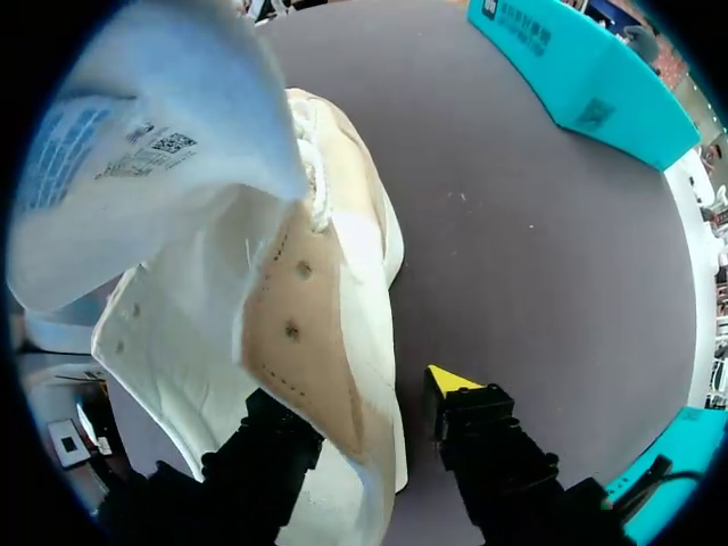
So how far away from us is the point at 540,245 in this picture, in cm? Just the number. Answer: 14.6
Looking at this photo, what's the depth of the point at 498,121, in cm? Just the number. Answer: 16.8
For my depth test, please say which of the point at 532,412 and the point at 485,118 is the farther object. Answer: point at 485,118
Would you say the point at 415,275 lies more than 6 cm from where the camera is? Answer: yes
